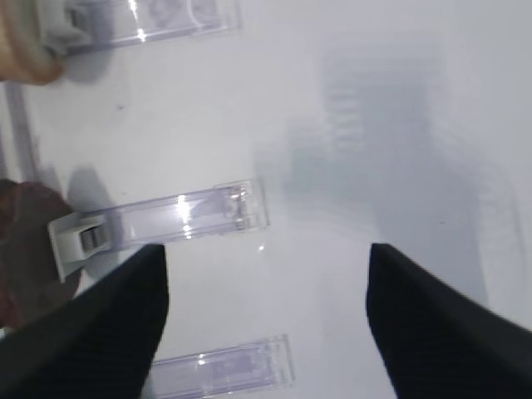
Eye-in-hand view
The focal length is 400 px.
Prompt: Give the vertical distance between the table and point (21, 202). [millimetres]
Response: Measured up from the table, point (21, 202) is at 65 mm.

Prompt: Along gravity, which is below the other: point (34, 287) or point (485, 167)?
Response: The one that's lower is point (485, 167).

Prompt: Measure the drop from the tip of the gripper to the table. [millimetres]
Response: The fingertips are 186 mm off the table.

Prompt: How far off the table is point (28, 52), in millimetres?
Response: Measured up from the table, point (28, 52) is at 63 mm.

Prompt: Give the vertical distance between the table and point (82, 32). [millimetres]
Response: Measured up from the table, point (82, 32) is at 19 mm.

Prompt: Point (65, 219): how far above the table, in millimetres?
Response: Point (65, 219) is 30 mm above the table.

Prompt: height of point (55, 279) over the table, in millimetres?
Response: Point (55, 279) is 50 mm above the table.

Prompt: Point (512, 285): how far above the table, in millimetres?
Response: Measured up from the table, point (512, 285) is at 0 mm.

